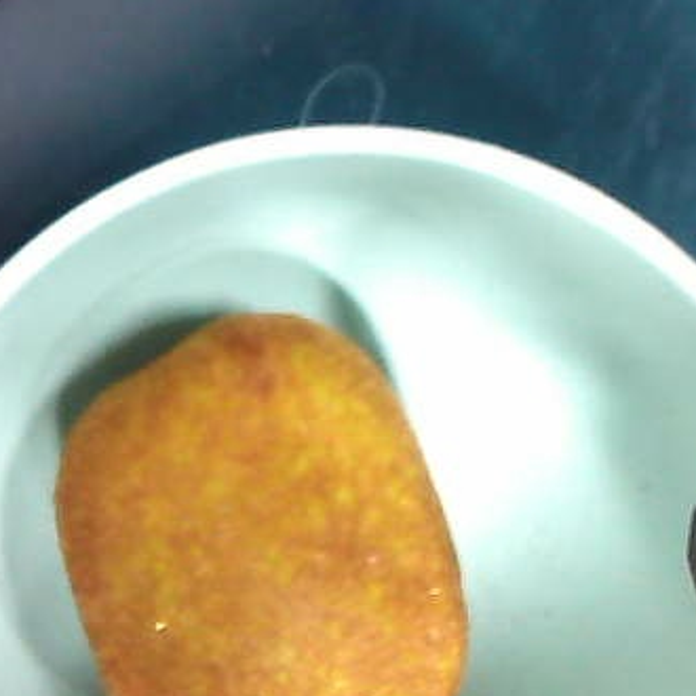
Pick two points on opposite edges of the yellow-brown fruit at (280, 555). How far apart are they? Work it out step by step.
True size ≈ 5.3 cm
Opposite edges: (83, 621), (439, 503)
Apparent size = √((439 − 83)² + (621 − 503)²) = 375 px
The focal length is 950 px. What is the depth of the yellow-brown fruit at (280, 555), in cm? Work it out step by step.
Distance = focal length × true size / apparent size = 950 × 5.3 / 375 = 13.4 cm
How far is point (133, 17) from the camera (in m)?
0.175
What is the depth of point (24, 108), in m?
0.176
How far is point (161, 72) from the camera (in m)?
0.175
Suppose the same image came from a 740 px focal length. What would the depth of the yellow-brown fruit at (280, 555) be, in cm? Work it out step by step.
Distance = focal length × true size / apparent size = 740 × 5.3 / 375 = 10.5 cm
